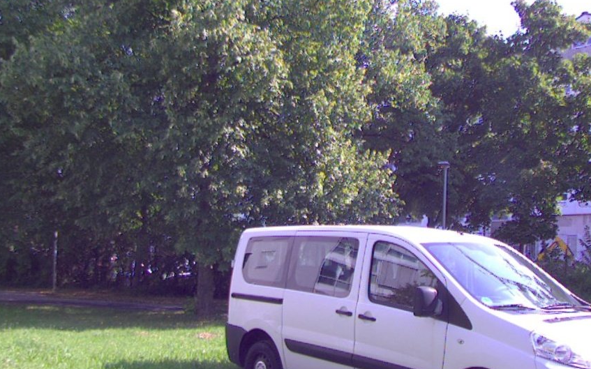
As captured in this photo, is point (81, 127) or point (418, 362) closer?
point (418, 362)

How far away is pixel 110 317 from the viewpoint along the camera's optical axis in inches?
622

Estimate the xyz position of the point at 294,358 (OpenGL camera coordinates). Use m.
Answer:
(-0.01, -1.79, -7.27)

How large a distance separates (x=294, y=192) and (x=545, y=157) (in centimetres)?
837

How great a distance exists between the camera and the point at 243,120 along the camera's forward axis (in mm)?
14597

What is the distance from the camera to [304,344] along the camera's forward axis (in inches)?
280

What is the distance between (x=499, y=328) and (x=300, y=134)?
32.5 feet

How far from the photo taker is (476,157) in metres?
23.2

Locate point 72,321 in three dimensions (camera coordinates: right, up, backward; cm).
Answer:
(-473, -279, -1446)

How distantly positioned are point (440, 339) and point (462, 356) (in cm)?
27

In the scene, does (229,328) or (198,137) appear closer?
(229,328)

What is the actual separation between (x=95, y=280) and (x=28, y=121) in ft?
51.0

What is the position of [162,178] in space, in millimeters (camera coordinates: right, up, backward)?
(-2697, 94, -14133)

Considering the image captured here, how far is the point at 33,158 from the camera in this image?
1772 centimetres

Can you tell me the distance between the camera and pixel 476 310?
5.63 m

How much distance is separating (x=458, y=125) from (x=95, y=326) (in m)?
15.3

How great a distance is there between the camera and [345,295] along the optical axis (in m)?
6.77

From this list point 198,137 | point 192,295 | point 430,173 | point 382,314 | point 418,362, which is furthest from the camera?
point 430,173

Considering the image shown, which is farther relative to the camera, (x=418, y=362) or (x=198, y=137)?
(x=198, y=137)

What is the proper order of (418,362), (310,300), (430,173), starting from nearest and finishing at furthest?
(418,362) < (310,300) < (430,173)

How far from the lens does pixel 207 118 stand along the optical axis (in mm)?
13776

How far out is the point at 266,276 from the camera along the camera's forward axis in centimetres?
793

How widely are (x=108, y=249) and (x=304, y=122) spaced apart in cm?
2224
